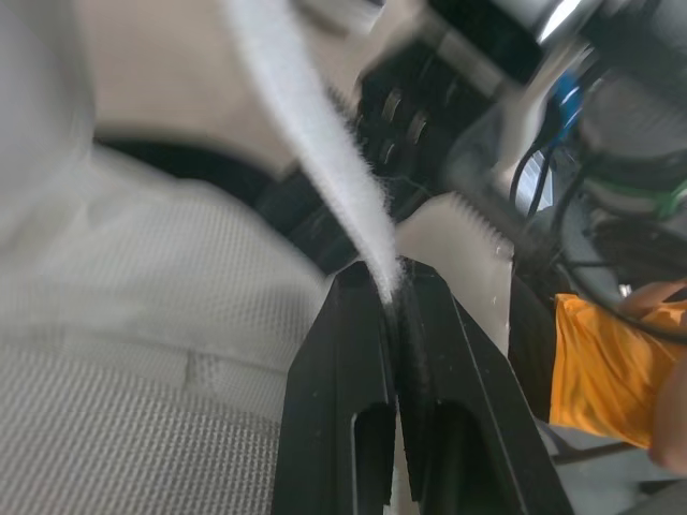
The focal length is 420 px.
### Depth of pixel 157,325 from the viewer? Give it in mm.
94 millimeters.

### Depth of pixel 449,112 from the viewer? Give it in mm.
119 millimeters.

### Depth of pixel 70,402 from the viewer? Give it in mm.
75 millimeters.

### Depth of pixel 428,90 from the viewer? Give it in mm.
121 millimeters.

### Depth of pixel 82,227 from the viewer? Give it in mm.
109 millimeters.

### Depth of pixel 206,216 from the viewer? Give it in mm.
118 millimeters.

